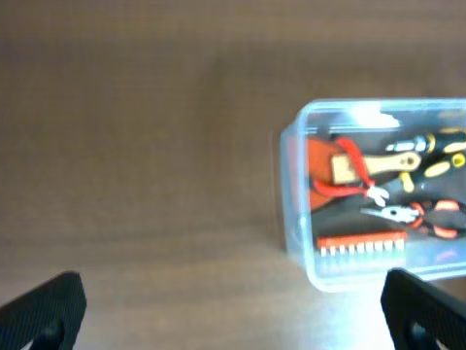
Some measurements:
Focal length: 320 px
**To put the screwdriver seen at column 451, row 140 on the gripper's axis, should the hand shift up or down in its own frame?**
down

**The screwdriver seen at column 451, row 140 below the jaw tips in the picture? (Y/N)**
N

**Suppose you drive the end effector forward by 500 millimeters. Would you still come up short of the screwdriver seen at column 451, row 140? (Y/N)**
N

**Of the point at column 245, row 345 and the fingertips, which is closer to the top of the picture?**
the fingertips

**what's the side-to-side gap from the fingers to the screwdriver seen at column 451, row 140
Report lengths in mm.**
288 millimeters to the right

